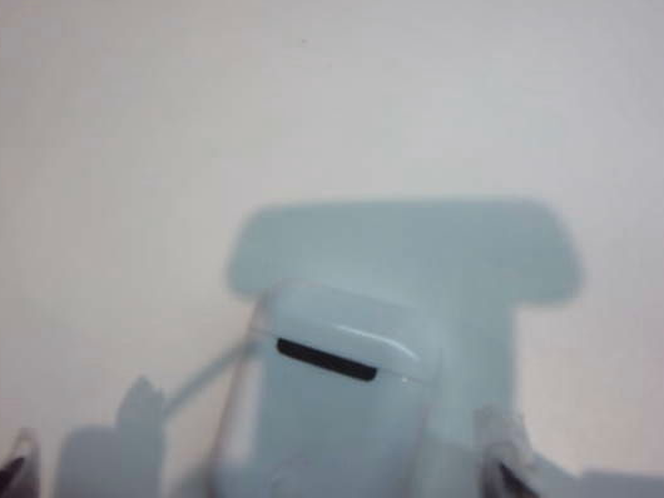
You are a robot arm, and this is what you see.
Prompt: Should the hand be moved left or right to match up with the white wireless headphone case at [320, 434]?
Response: Looks like right.

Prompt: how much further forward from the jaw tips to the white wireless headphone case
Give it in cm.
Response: 2.0 centimeters along the approach axis.

